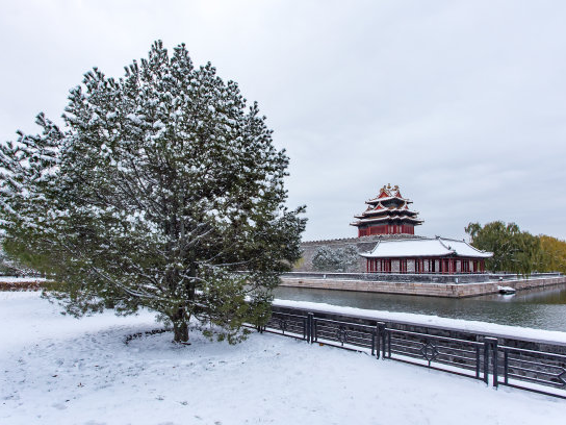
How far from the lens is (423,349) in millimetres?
6513

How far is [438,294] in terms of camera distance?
28.3m

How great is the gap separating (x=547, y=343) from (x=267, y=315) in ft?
16.6

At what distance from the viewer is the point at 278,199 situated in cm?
793

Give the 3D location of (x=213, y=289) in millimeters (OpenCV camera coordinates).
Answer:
(-1338, 1477, 6562)

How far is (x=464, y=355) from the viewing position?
21.9 ft

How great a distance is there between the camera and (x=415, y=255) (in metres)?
32.7

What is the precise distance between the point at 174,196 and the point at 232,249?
167 cm

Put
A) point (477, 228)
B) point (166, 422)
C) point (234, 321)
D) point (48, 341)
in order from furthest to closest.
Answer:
point (477, 228) > point (48, 341) > point (234, 321) > point (166, 422)

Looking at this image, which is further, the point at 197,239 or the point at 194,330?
the point at 194,330

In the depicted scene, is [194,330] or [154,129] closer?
[154,129]

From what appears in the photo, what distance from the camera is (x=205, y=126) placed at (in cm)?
676

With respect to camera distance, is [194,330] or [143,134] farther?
[194,330]

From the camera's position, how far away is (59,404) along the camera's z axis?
15.3ft

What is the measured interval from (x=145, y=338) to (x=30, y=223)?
13.6ft

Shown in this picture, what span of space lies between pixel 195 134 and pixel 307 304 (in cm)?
565

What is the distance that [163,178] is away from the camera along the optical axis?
7.24 metres

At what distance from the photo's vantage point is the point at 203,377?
19.2 ft

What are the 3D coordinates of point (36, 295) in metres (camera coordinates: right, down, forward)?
(-12.06, 4.05, 16.44)

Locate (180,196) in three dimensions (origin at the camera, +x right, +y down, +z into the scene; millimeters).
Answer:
(-2174, -341, 7187)

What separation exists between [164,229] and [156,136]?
7.83 feet

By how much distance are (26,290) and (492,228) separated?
134 feet

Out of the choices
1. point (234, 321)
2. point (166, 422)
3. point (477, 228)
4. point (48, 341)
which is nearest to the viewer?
point (166, 422)
